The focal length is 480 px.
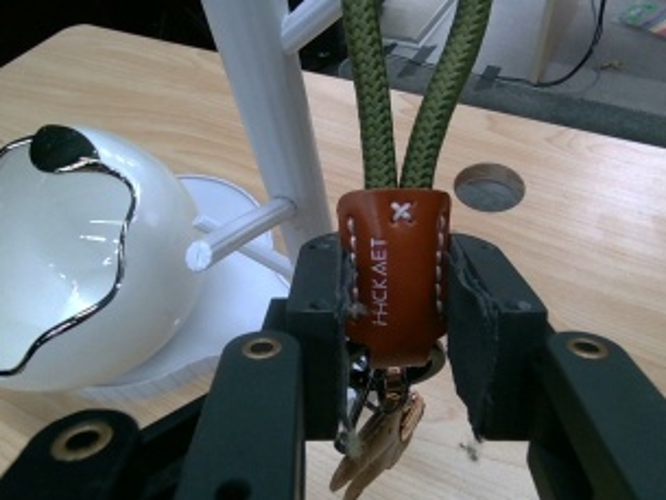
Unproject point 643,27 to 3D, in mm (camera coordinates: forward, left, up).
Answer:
(1563, -1065, 766)

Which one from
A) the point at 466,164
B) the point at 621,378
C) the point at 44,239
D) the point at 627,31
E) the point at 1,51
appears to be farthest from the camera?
the point at 627,31

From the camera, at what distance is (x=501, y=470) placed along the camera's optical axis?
0.221 metres

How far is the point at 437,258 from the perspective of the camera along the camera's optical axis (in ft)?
0.280

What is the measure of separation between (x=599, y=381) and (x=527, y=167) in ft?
1.013

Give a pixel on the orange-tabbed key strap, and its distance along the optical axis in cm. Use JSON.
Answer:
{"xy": [394, 274], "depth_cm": 8.3}

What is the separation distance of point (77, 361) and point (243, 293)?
0.328ft

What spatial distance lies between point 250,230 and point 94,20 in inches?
52.92

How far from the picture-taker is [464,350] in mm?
81

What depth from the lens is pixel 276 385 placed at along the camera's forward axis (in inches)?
2.42

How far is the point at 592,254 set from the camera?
28.5 cm

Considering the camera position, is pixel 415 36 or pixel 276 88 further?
pixel 415 36

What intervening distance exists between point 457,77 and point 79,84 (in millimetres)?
519

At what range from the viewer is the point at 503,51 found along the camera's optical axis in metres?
1.589

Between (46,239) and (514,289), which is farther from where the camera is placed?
(46,239)

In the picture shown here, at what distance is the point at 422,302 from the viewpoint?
8.4cm

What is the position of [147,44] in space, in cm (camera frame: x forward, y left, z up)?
(53.4, 20.5, 22.8)

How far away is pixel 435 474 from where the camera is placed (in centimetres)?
22.4
